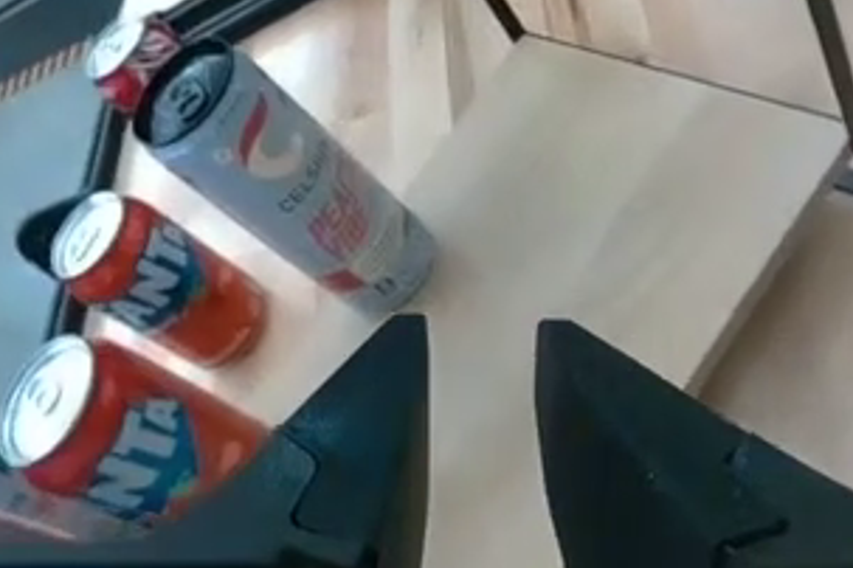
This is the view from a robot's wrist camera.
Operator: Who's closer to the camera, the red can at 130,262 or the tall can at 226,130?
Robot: the tall can
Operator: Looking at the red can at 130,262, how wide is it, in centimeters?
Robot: 6.1 centimeters
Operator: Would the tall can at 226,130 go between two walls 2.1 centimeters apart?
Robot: no
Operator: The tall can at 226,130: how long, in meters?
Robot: 0.157 meters
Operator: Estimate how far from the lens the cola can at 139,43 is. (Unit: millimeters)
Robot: 595 millimeters
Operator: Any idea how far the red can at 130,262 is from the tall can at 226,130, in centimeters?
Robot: 16.8 centimeters
